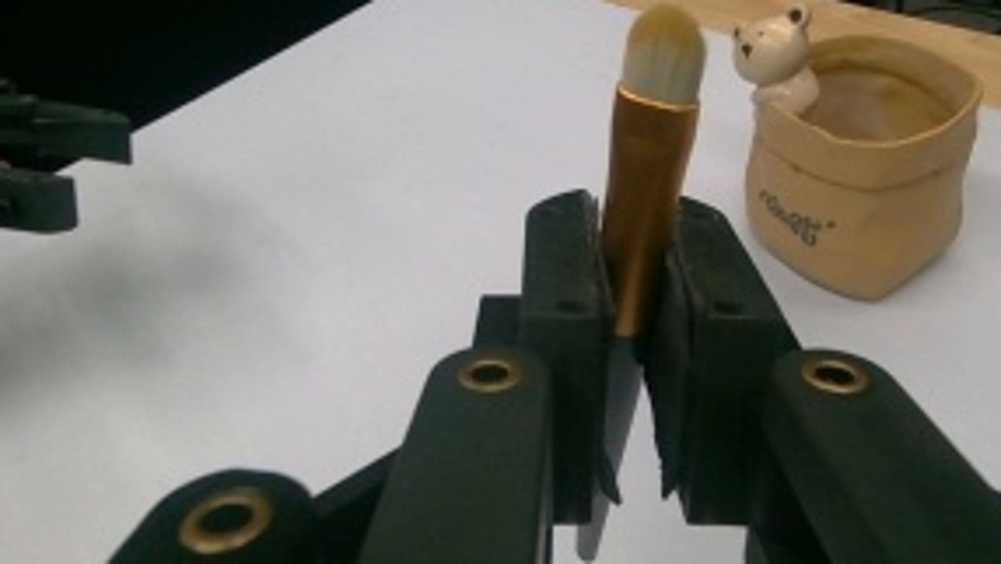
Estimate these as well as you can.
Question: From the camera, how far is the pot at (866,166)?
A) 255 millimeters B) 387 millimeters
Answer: A

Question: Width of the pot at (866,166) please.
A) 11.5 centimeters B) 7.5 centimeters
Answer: B

